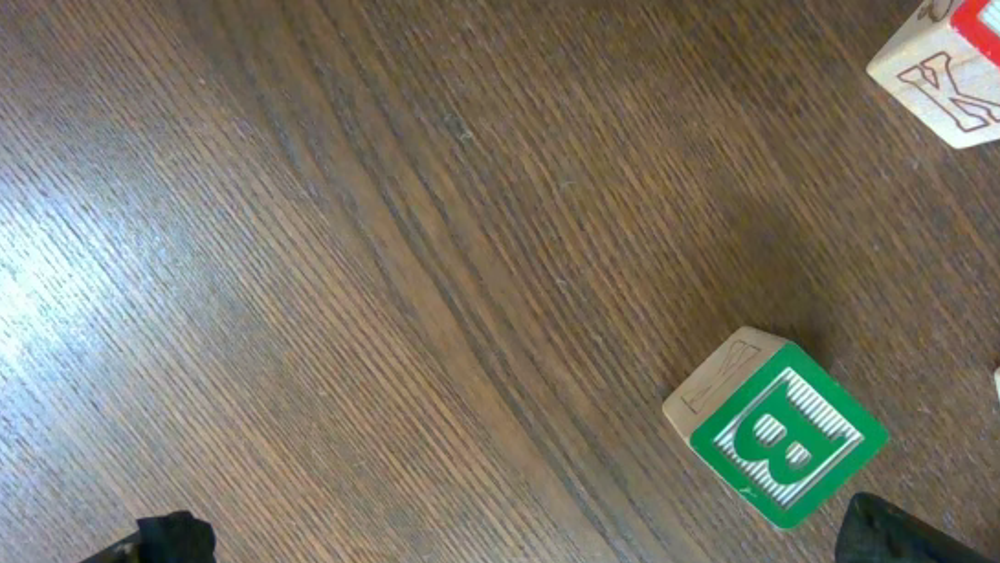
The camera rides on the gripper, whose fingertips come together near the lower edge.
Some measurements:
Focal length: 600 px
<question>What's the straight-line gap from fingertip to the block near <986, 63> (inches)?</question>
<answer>6.4</answer>
